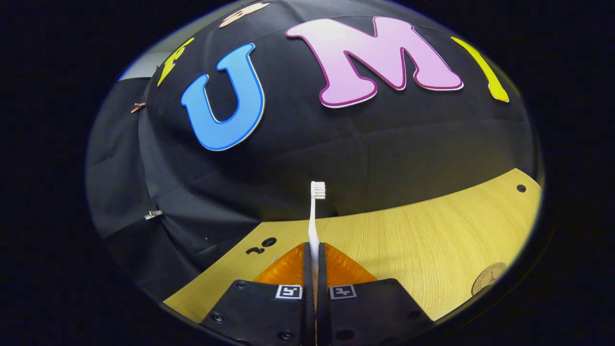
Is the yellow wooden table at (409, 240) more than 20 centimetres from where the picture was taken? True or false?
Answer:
true
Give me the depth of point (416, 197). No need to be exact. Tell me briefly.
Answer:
Maybe 34 centimetres.
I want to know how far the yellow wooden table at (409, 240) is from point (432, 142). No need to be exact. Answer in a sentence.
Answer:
The distance is about 25 centimetres.
